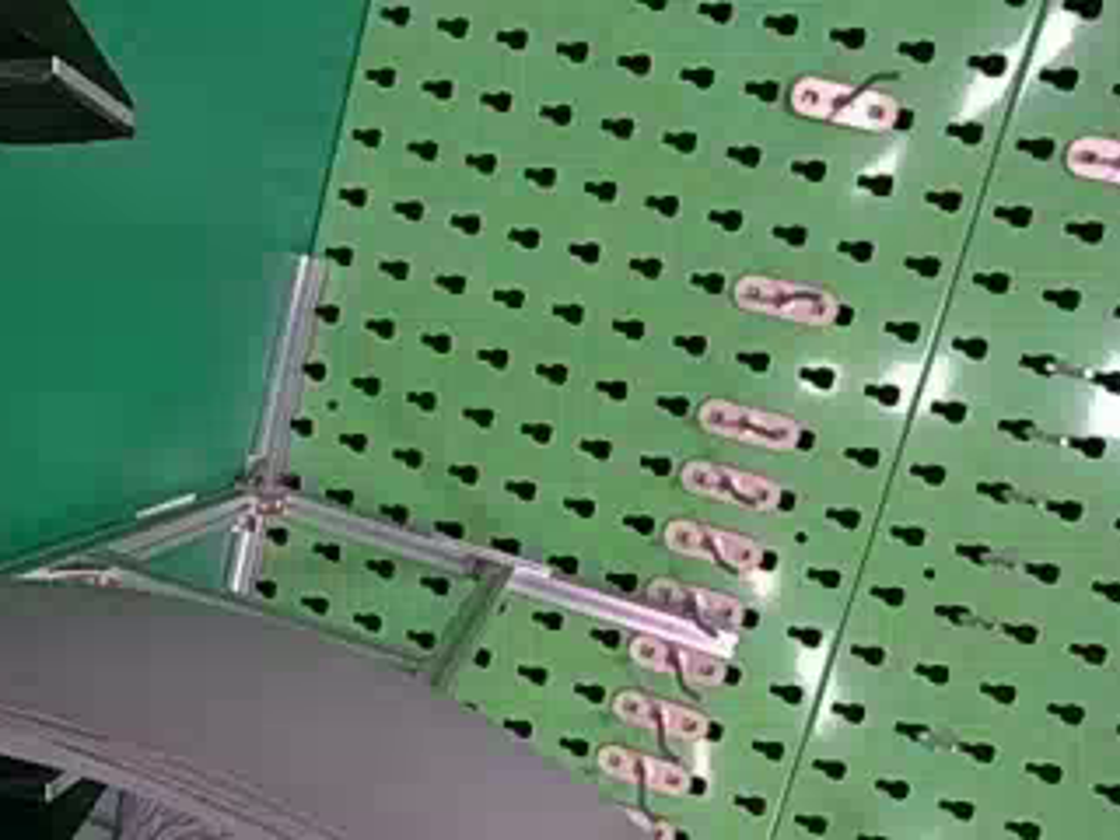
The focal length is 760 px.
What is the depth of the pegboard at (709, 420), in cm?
59.0
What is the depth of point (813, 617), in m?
0.590
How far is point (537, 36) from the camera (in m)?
0.588
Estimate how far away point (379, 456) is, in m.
0.637
